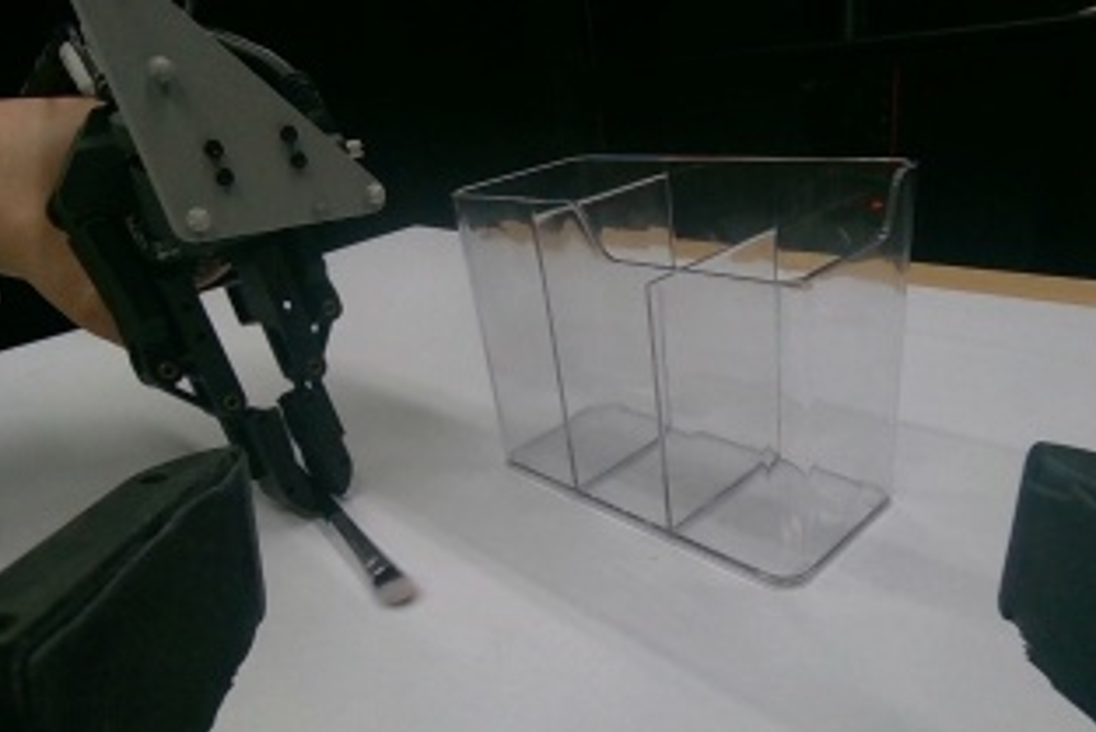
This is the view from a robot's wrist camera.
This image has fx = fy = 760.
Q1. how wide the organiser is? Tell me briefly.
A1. roughly 13.0 cm

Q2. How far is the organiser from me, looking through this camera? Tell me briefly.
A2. Maybe 19.3 cm.

